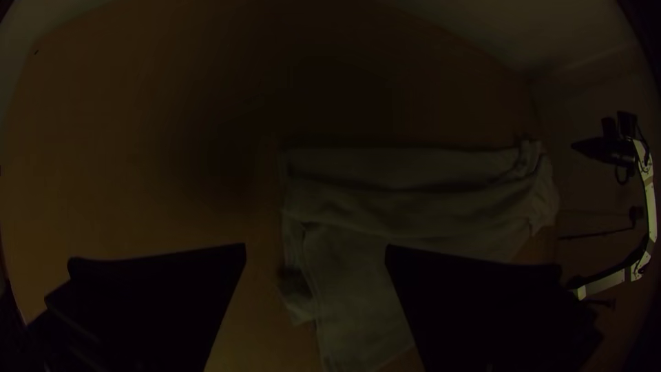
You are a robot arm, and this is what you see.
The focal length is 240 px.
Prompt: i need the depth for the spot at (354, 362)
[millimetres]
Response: about 158 millimetres

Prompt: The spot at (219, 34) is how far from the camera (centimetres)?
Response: about 15.6 centimetres

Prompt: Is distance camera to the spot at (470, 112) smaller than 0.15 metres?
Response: no

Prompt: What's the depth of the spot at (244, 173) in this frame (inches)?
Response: about 5.9 inches

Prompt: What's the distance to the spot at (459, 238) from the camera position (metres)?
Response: about 0.217 metres

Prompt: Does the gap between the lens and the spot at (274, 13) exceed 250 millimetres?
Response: no

